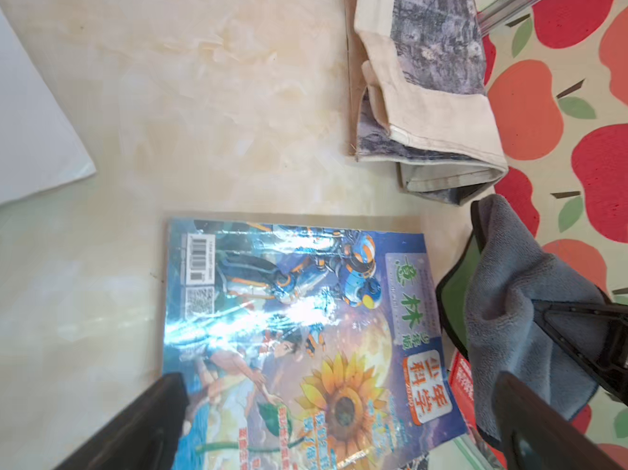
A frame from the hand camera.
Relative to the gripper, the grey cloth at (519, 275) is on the right.
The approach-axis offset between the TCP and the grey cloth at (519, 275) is 162mm.
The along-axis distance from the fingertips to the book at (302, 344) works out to 109mm.
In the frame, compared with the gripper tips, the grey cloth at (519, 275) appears higher.
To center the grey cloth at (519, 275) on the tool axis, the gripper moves 160mm to the right and 90mm down.
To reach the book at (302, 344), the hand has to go left.
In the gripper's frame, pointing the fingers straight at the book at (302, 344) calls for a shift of 28mm to the left and 109mm down.
